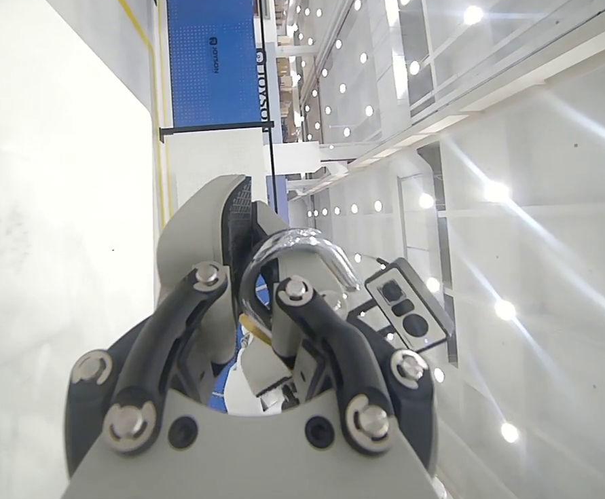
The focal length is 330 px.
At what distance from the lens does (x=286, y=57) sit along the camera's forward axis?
722.7 cm

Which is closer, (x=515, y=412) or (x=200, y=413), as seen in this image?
(x=200, y=413)

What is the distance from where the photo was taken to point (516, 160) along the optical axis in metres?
6.536

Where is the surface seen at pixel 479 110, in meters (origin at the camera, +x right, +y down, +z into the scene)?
(3.513, -2.741, 6.498)

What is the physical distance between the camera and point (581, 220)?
594.7 cm

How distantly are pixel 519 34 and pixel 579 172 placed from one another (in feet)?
8.507

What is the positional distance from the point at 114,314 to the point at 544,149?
7671 millimetres

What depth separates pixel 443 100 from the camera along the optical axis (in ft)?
20.745

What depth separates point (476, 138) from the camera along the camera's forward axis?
6835 mm

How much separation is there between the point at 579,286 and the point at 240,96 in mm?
6566

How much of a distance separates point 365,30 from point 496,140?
3.486 meters

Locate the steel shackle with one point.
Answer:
(292,239)

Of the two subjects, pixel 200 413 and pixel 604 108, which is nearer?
pixel 200 413

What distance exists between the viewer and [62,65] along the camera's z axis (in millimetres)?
350

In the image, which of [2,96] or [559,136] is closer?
[2,96]

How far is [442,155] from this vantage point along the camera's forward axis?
23.817 ft

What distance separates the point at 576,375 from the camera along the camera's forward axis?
5.965 meters

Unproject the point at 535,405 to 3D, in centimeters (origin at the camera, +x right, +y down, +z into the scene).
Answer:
(414.6, 278.0, 641.4)
